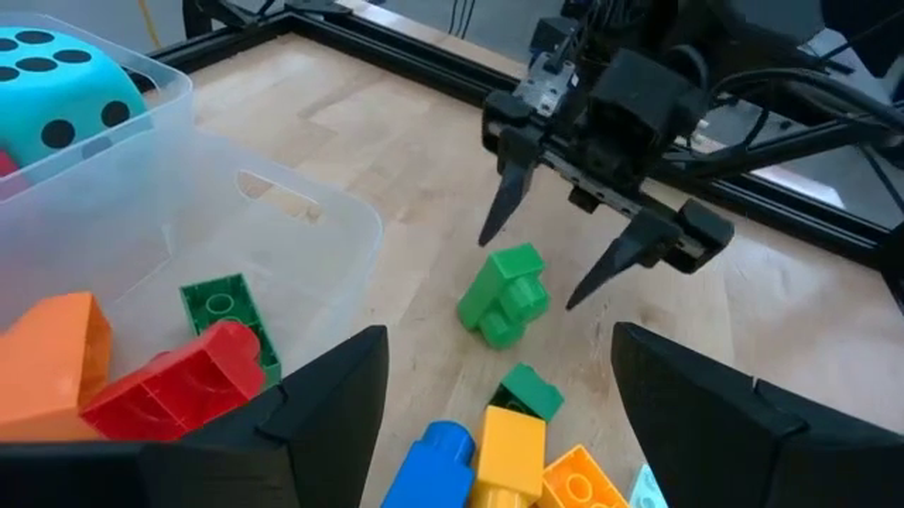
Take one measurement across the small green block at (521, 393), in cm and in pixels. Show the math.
True size ≈ 3.1 cm
Edges: (503, 381), (554, 414)
Size in pixels = √((554 − 503)² + (414 − 381)²) = 61 px
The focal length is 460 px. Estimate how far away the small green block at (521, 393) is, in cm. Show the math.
Distance from the camera = focal length × true size / size in pixels = 460 × 3.1 / 61 = 23.4 cm
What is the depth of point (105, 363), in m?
0.22
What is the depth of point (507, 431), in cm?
22.5
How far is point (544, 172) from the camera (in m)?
0.46
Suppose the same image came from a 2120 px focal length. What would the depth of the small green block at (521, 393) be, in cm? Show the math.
Distance from the camera = focal length × true size / size in pixels = 2120 × 3.1 / 61 = 107.7 cm
